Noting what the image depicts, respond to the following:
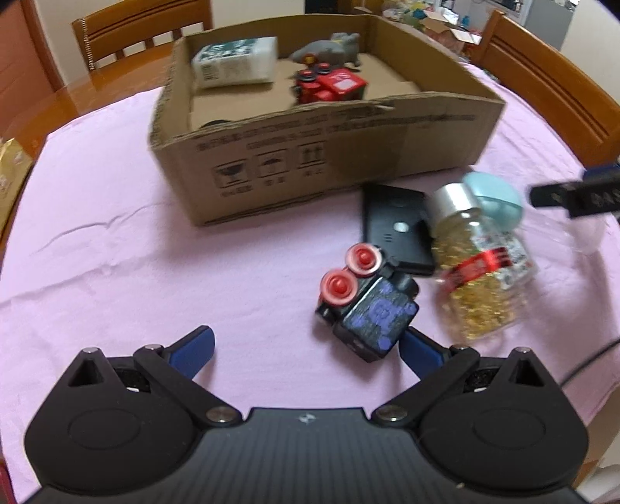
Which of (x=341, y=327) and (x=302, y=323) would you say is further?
(x=302, y=323)

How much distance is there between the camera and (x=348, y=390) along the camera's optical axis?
5.65 inches

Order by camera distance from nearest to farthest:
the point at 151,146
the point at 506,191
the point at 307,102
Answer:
the point at 151,146
the point at 506,191
the point at 307,102

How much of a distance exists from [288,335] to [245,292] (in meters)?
0.04

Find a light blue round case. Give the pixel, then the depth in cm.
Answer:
(495, 198), 17.1 cm

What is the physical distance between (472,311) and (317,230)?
4.33 inches

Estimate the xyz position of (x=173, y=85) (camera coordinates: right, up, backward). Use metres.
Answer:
(-0.103, 0.136, -0.177)

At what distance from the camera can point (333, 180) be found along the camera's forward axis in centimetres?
19.1

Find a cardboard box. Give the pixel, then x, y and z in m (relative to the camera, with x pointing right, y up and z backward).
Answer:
(341, 155), at (0.022, 0.065, -0.170)

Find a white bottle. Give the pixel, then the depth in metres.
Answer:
(236, 62), 0.228 metres

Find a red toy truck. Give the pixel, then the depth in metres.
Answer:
(329,85), 0.204 metres

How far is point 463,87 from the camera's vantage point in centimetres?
19.4

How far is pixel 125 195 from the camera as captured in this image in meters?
0.20

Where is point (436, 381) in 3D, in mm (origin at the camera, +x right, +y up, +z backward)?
(37, -34, -71)

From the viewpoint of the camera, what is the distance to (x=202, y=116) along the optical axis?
22.9 centimetres

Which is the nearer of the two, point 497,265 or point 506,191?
point 497,265

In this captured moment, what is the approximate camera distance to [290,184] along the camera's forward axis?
18.1 centimetres

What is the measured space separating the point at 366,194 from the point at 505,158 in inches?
7.24

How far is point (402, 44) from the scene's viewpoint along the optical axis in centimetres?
25.0

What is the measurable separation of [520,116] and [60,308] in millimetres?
566

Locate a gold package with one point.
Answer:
[9, 173]

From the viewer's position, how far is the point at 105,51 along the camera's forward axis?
0.46 meters
